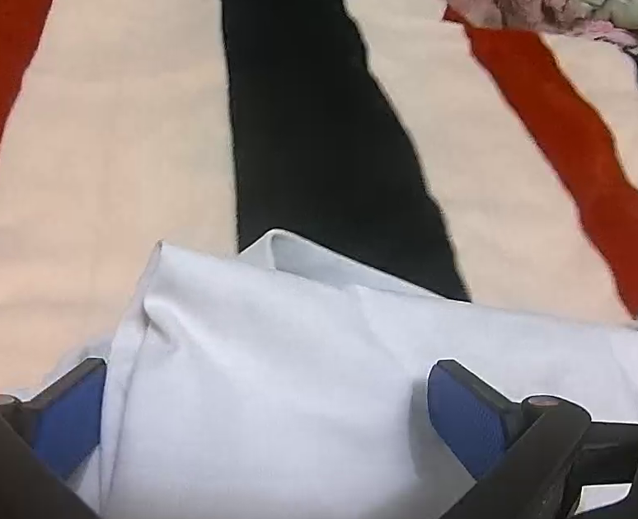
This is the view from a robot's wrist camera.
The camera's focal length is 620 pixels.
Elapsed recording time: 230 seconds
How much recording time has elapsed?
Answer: 230 seconds
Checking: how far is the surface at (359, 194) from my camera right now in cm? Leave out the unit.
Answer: 26.9
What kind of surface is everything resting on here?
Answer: A striped cloth, like a bedspread or blanket
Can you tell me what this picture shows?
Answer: Two dark gripper fingers with blue pads are positioned at a piece of white fabric lying on a cream cloth with black and rust-red stripes.
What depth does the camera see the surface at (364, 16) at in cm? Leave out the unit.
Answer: 41.0
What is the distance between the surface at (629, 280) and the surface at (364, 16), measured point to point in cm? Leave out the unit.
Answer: 24.9
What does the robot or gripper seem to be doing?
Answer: Handling or folding a piece of fabric
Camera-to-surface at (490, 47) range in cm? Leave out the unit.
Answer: 48.0
